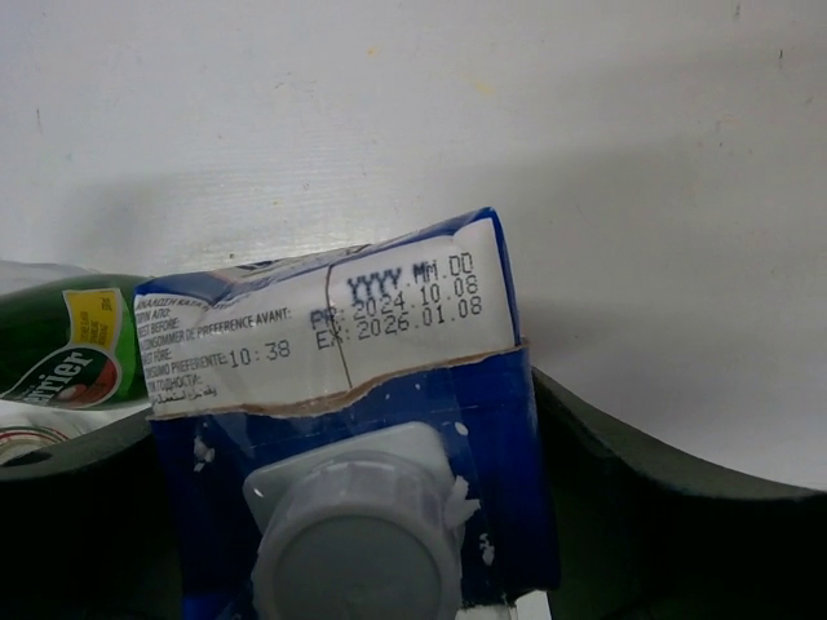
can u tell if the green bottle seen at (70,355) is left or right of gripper Aligning the TCP with the green bottle seen at (70,355) requires a shift to the left.
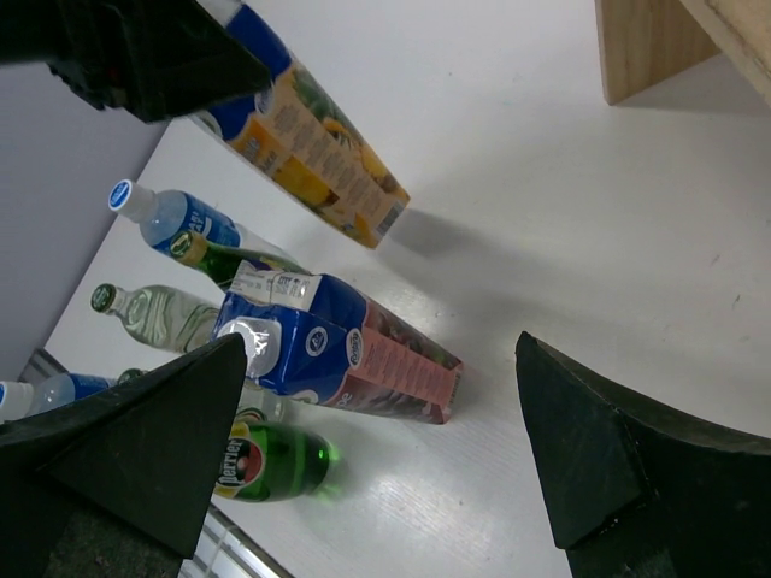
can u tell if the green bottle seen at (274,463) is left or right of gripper Aligning the TCP with the green bottle seen at (274,463) requires a shift to the left.
